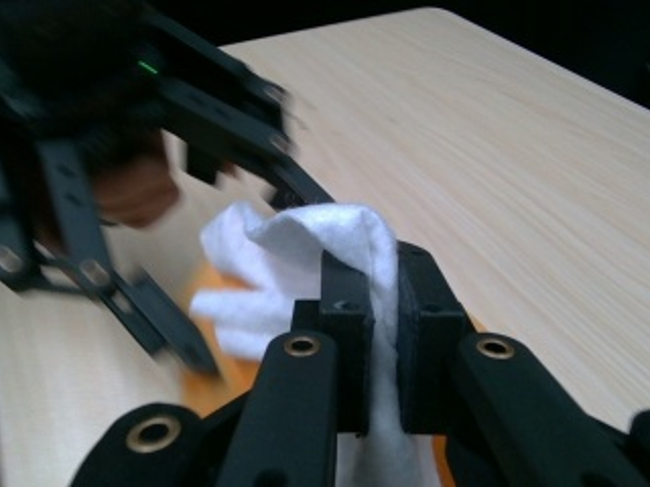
Between the point at column 114, row 307 and the point at column 431, row 47, the one lying at greater depth is the point at column 431, row 47.
Seen from the camera, the point at column 352, row 374 lies at a depth of 7.5cm.
From the point at column 330, row 181 to the point at column 114, row 307 it is 24.0cm.
The distance between the lens and the point at column 622, row 153 is 39.5cm.
Weighing the point at column 386, row 356 against the point at column 330, row 181 for camera distance, the nearer is the point at column 386, row 356.
